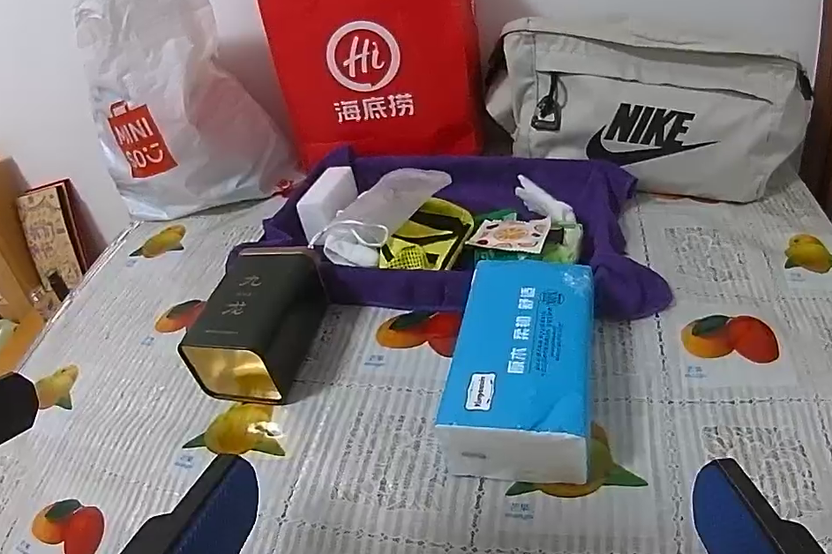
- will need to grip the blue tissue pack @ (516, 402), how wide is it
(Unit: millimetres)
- 86 millimetres
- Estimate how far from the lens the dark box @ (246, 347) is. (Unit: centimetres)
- 35.7 centimetres
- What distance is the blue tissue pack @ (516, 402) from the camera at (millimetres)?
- 308 millimetres
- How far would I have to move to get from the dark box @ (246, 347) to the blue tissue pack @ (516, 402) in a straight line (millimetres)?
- 193 millimetres
